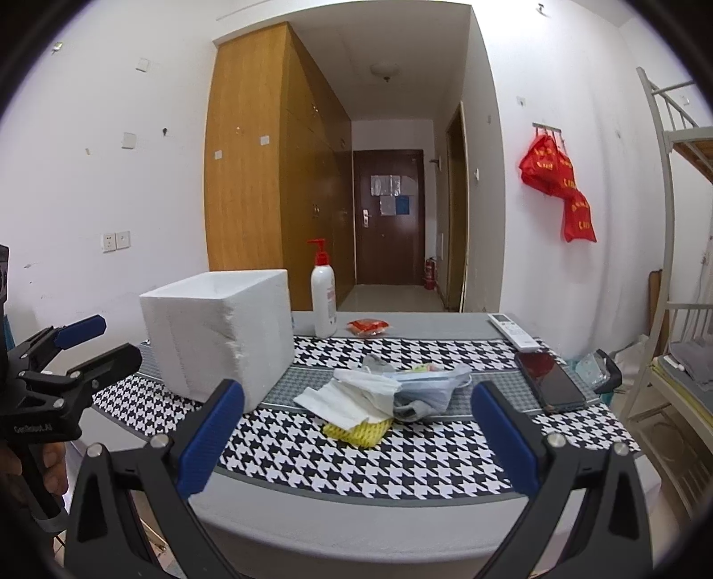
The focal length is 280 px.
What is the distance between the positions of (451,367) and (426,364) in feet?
0.280

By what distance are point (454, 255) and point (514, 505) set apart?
2.831 metres

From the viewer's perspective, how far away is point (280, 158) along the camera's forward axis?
1.431m

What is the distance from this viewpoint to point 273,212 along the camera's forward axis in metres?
1.520

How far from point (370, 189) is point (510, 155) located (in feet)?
9.368

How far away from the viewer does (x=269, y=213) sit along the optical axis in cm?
152.7

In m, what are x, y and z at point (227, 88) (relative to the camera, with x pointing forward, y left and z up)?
(1.288, 0.892, 1.487)

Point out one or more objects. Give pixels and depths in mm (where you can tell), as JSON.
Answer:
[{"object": "houndstooth table runner", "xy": [400, 458], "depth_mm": 251}, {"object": "pump bottle", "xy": [324, 298], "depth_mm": 532}, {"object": "yellow mesh sponge", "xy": [354, 431]}, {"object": "white foam box", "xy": [218, 338], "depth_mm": 287}]

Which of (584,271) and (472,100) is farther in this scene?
(472,100)

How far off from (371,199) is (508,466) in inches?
159.62

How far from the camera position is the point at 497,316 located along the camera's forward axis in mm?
589

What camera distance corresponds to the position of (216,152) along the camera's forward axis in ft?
4.736

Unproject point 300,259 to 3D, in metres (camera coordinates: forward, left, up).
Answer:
(1.898, 0.403, 0.308)

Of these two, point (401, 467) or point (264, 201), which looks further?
point (264, 201)

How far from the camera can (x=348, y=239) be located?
3611 millimetres

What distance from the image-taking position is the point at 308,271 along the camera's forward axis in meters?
2.068

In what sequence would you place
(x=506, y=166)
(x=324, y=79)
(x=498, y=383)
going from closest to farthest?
(x=498, y=383) < (x=506, y=166) < (x=324, y=79)

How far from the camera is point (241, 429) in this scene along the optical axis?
0.955 feet
